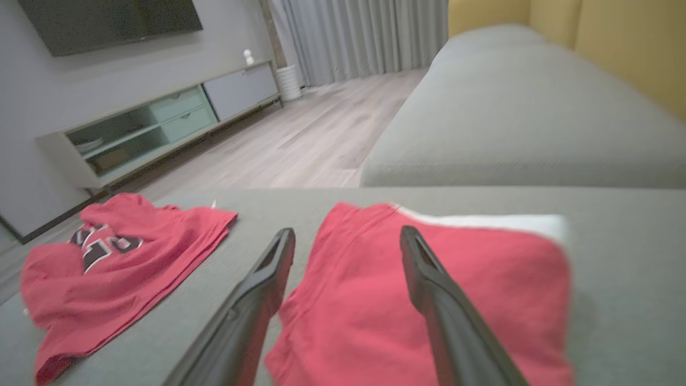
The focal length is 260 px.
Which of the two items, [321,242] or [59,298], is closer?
[321,242]

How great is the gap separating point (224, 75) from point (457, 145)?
2.363 m

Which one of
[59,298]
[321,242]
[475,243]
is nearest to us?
[475,243]

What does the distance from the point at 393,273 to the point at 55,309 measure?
13.06 inches

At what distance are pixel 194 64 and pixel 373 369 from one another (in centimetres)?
296.1

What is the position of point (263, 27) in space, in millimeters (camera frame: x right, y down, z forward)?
(-921, -2171, 3019)

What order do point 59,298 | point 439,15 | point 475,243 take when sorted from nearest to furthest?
point 475,243
point 59,298
point 439,15

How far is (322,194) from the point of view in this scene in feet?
1.303

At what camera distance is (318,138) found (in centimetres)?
179.3

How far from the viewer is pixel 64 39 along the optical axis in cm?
148.9

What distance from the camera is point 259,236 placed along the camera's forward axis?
317 millimetres

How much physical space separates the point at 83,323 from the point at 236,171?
4.894ft

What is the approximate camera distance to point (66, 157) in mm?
1506

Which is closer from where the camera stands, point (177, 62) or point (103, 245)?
point (103, 245)

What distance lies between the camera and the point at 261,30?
117.92 inches

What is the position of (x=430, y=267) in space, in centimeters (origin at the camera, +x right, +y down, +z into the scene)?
(2.8, 1.7, 8.4)

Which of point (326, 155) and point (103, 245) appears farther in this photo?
point (326, 155)

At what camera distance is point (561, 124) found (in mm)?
429

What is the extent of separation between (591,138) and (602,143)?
17 millimetres

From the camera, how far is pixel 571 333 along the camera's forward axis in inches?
6.07

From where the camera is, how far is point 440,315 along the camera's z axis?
0.069m

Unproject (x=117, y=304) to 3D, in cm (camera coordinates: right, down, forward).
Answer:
(-22.6, 9.0, 25.8)
